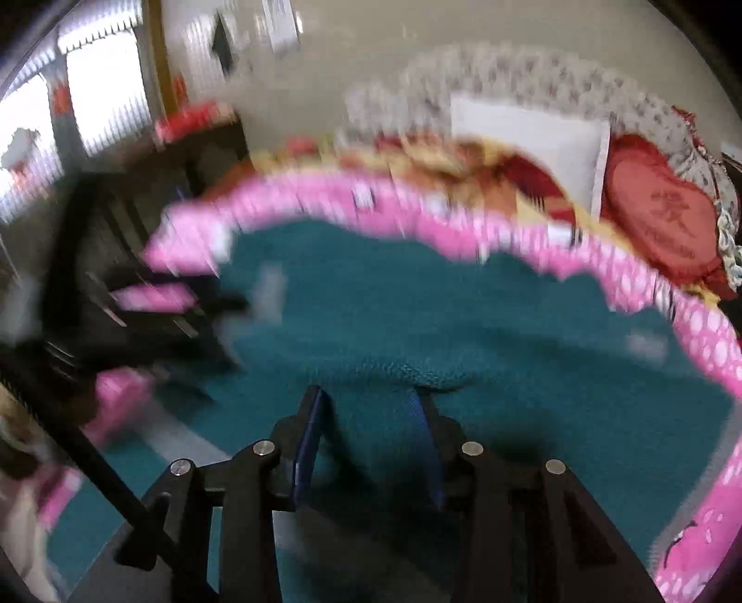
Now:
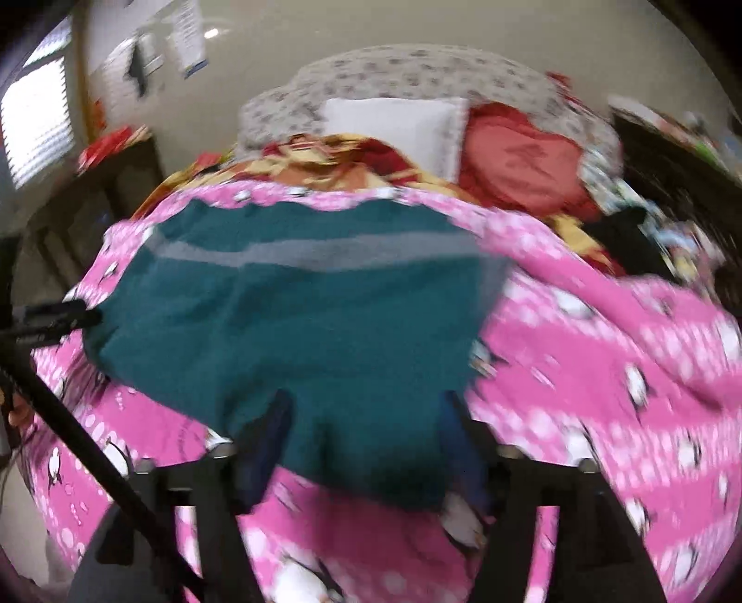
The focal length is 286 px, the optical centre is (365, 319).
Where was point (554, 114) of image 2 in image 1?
[689, 158]
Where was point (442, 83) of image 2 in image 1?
[582, 100]
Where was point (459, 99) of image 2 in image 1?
[604, 123]
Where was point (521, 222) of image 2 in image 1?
[717, 324]
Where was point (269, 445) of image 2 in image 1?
on the gripper
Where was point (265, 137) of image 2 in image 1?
[374, 128]
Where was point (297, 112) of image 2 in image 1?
[416, 106]
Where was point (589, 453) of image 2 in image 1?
out of view
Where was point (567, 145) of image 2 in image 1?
[704, 200]
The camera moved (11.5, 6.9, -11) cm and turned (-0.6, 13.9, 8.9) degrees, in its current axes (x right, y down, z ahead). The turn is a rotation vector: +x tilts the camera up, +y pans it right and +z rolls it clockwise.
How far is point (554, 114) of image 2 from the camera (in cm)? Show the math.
In image 1: (689, 158)
Lens distortion: too large to triangulate
Estimated depth ≈ 53.7 cm
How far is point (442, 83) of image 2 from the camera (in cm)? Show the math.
In image 1: (582, 100)
Lens distortion: too large to triangulate
Estimated depth ≈ 58.3 cm
